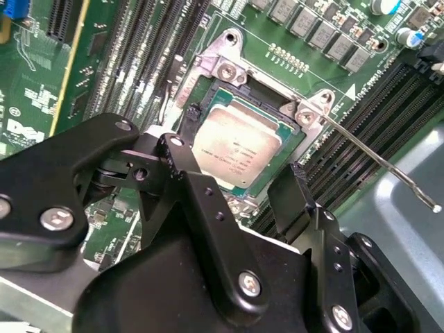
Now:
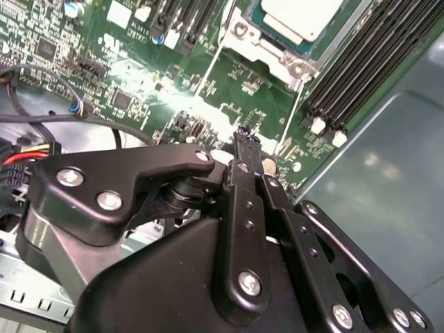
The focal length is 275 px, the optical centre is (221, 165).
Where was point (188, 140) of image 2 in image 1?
hidden
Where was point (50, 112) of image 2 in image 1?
out of view
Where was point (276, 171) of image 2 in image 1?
hidden
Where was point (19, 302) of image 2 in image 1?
out of view
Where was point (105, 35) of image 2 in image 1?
hidden
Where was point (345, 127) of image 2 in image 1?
hidden
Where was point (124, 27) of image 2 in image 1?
hidden
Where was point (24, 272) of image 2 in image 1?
out of view
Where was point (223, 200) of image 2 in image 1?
on the gripper
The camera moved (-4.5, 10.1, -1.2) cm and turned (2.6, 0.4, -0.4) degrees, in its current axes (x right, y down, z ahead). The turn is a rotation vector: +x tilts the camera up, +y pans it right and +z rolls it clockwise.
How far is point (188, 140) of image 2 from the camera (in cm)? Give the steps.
Match in image 1: hidden, so can't triangulate
Estimated depth ~ 20.7 cm
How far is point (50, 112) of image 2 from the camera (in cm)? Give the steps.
Match in image 1: out of view, so can't triangulate
Estimated depth ~ 22.4 cm
